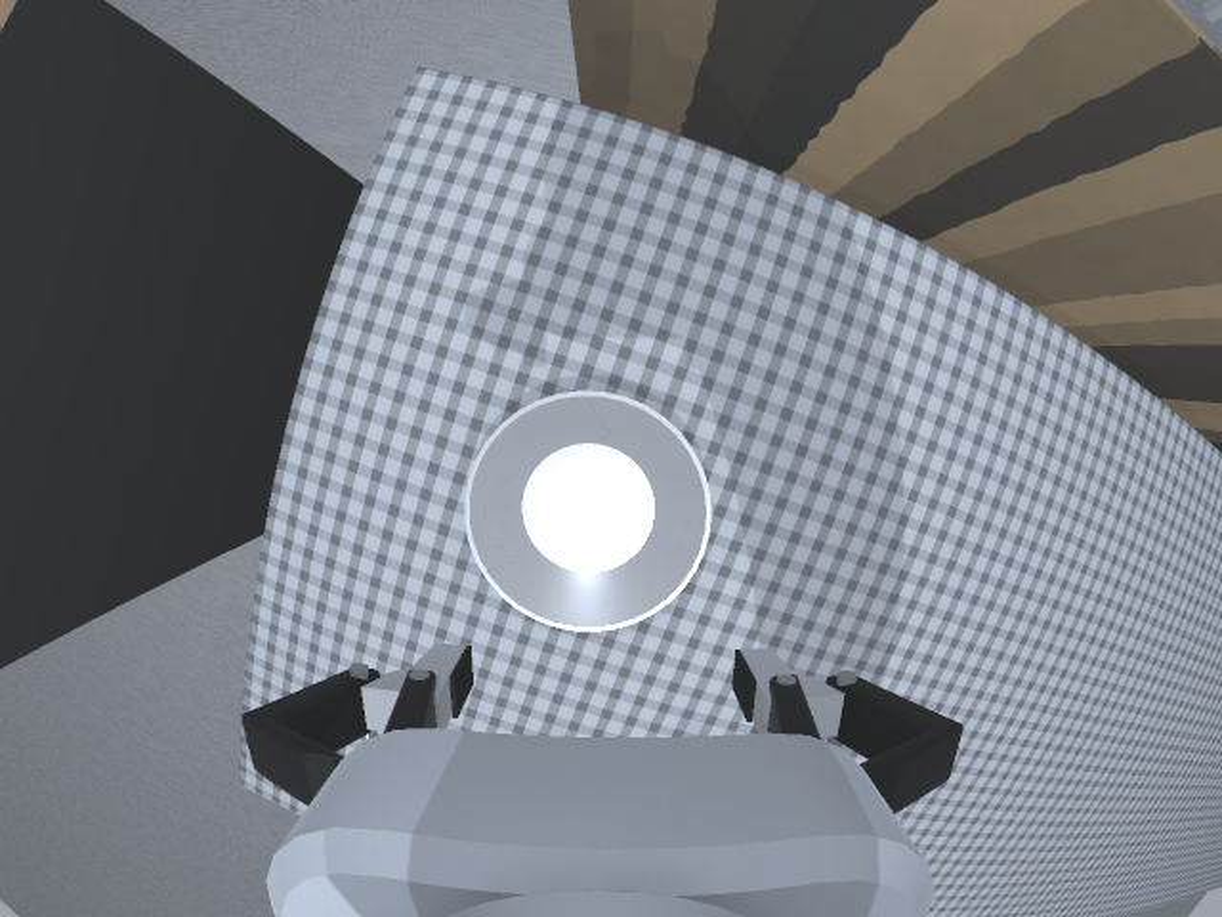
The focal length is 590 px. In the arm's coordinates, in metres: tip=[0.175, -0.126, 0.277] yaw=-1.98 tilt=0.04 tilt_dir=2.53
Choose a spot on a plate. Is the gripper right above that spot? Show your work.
Plate: at (587, 511)
Going straight down, the gripper lands at: (608, 501)
Error right in the image ≈ -0.014 m
Error up in the image ≈ -0.006 m
Image right, in the arm's axes = (cos(yaw), sin(yaw)) = (cos(-1.98), sin(-1.98)) = (-0.398, -0.917)
Image up, in the arm's axes = (-sin(yaw), cos(yaw)) = (0.917, -0.398)
Move = error right × image right + error up × image up = -0.014 × (-0.398, -0.917) + (-0.006) × (0.917, -0.398) = (0.000, 0.015) m
Target = tip + move = (0.175, -0.126) + (0.000, 0.015) = (0.175, -0.111) m
Distance to move = √(0.000² + 0.015²) = 0.015 m
Lined up (within 0.02 m)? 0.015 < 0.02, so yes
